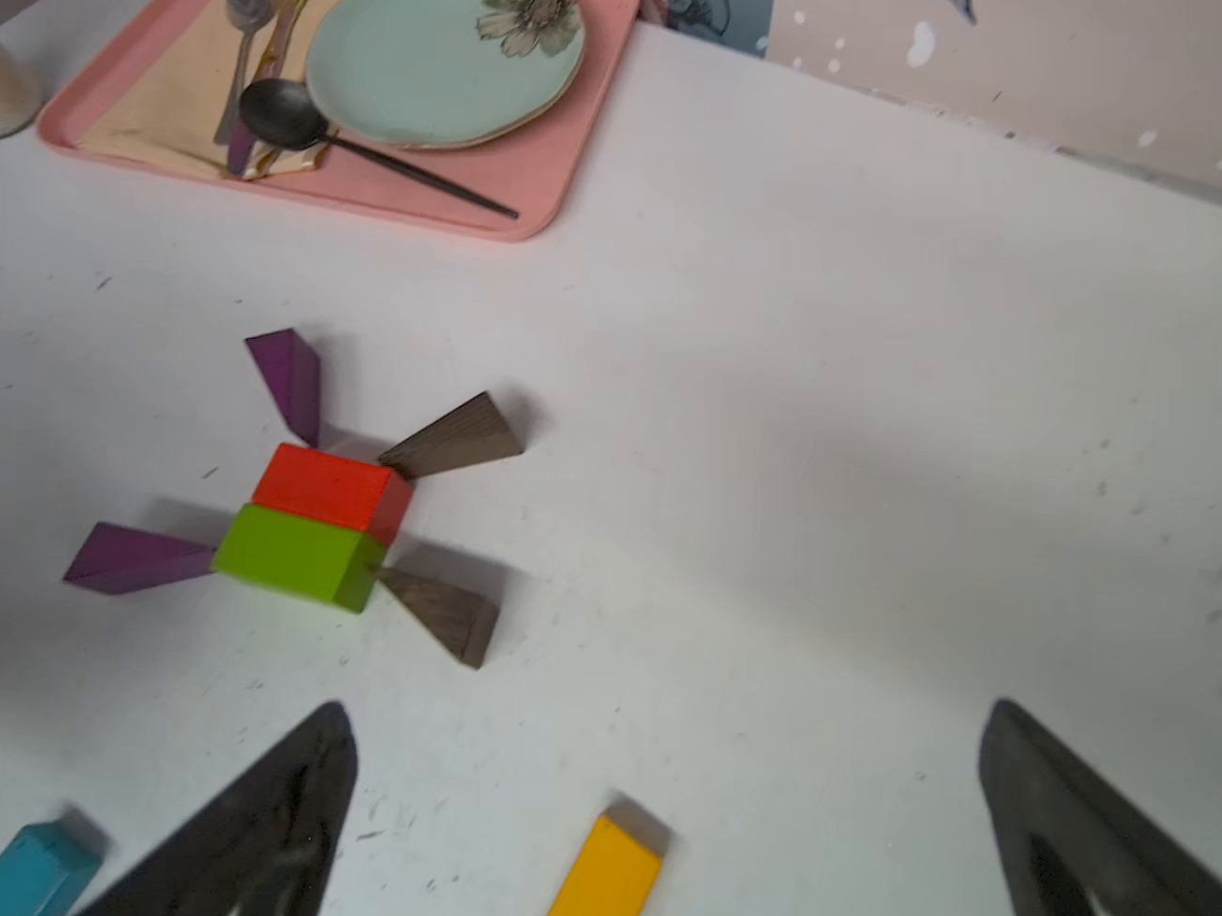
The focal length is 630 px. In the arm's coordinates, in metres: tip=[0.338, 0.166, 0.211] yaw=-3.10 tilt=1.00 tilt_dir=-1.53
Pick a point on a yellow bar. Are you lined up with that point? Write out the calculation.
Yellow bar: pixel (614, 874)
Going straight down, the gripper lands at: (665, 762)
Error right in the picture ≈ -0.018 m
Error up in the picture ≈ -0.034 m
Picture right, in the arm's axes = (cos(yaw), sin(yaw)) = (cos(-3.10), sin(-3.10)) = (-0.999, -0.042)
Picture up, in the arm's axes = (-sin(yaw), cos(yaw)) = (0.042, -0.999)
Move = error right × picture right + error up × picture up = -0.018 × (-0.999, -0.042) + (-0.034) × (0.042, -0.999) = (0.017, 0.035) m
New position = tip + move = (0.338, 0.166) + (0.017, 0.035) = (0.355, 0.201) m
Length of the move = √(0.017² + 0.035²) = 0.039 m
Lined up (within 0.02 m)? 0.039 ≥ 0.02, so no
